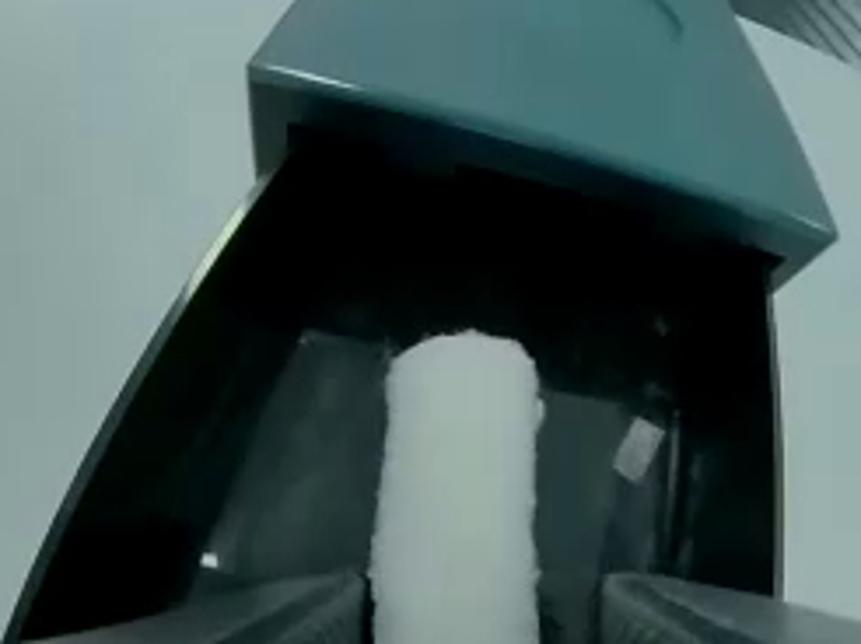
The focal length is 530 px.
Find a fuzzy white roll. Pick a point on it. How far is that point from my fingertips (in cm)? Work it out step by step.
Where the fingertips would meet: pixel (446, 567), depth ≈ 10.7 cm
Fuzzy white roll: pixel (449, 565), depth ≈ 9.9 cm
Ahead = object depth − fingertip depth = 9.9 − 10.7 = -0.8 cm
Right of the fingertips ≈ 0.1 cm
Down from the fingertips ≈ -0.4 cm
Total distance = √(ahead² + right² + down²) = √((-0.8)² + 0.1² + (-0.4)²) = 0.9 cm
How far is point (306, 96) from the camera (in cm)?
11.3
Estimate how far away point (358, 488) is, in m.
0.139
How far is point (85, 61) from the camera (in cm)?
19.6
